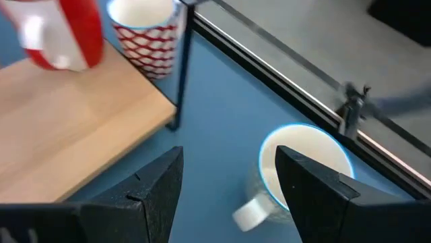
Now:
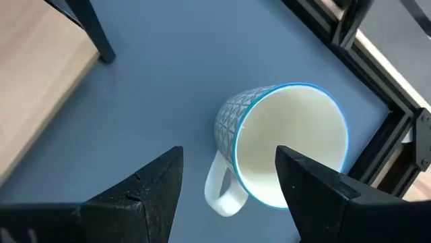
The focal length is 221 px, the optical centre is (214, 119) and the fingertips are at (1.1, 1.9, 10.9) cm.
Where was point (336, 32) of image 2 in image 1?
[341, 127]
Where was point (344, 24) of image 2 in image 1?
[346, 122]
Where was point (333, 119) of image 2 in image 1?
[336, 157]
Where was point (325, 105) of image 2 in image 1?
[326, 144]
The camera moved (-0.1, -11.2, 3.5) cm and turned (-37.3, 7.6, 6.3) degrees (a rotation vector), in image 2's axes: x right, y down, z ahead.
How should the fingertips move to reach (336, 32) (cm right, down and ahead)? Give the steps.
Same point in image 1: (341, 127)
Lens distortion: small
With the camera's turn undone = (341, 127) rotated by (37.3, -7.6, -6.3) degrees = (320, -48)
Shift in y = -48 - 32 = -80 px
Pixels from centre = -48 - 119 = -167 px
Depth = (focal length * move down - pixels from centre * move ahead) / shift = (221 * (-11.2) - (-167) * 3.5) / (-80) = (-2475.2 - (-584.5)) / (-80) = -1890.7 / (-80) = 23.6 cm
Right of the camera: about 13.3 cm
Down from the camera: about -9.4 cm
Offset = (right, down, depth) - fingertips = (13.3, -9.4, 23.6) - (1.1, 1.9, 10.9) = (12.2, -11.3, 12.7) cm
Between the fingers? no
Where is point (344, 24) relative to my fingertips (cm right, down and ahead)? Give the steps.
Same point in image 1: (346, 122)
Lens distortion: small
With the camera's turn undone = (346, 122) rotated by (37.3, -7.6, -6.3) degrees = (327, -56)
Shift in y = -56 - 24 = -80 px
Pixels from centre = -56 - 119 = -175 px
Depth = (focal length * move down - pixels from centre * move ahead) / shift = (221 * (-11.2) - (-175) * 3.5) / (-80) = (-2475.2 - (-612.5)) / (-80) = -1862.7 / (-80) = 23.3 cm
Right of the camera: about 13.9 cm
Down from the camera: about -10.2 cm
Offset = (right, down, depth) - fingertips = (13.9, -10.2, 23.3) - (1.1, 1.9, 10.9) = (12.8, -12.1, 12.4) cm
Between the fingers? no
